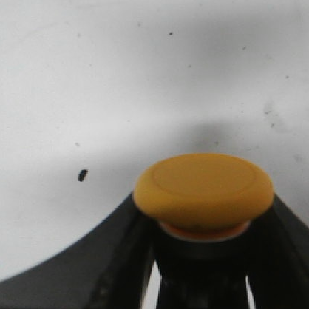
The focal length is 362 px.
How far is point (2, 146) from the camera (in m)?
0.156
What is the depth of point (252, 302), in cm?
9.9
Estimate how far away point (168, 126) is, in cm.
15.6
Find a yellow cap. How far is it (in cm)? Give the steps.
Position in the image: (203, 190)
Endpoints: (134, 192), (273, 192)
Size in pixels = 273 - 134 = 139 px
True size ≈ 3.9 cm
Depth = focal length * true size / size in pixels = 362 * 3.9 / 139 = 10.2 cm
